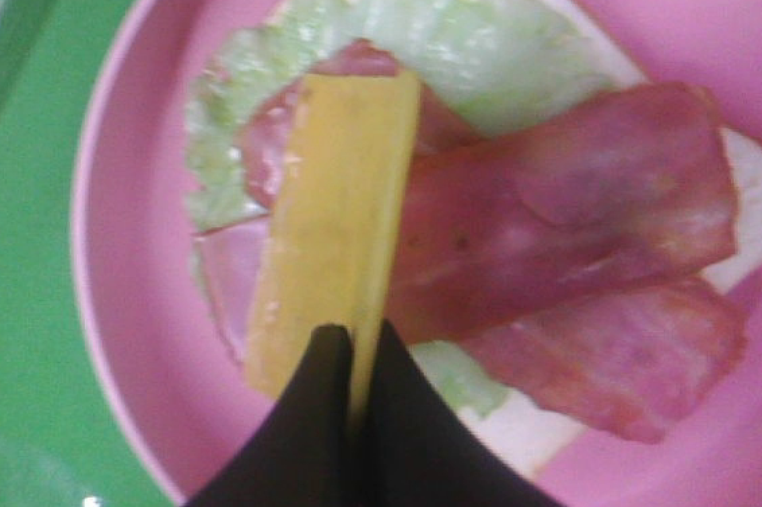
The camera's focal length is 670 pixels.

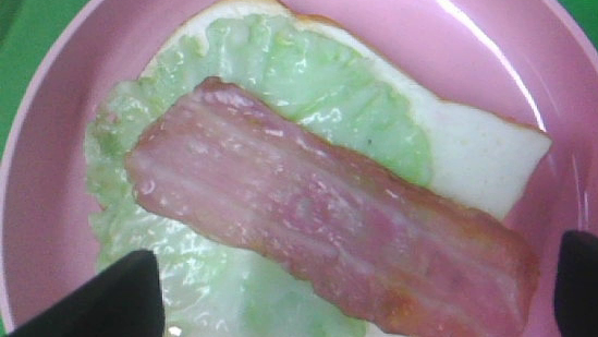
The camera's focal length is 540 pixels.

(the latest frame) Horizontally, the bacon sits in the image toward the right.
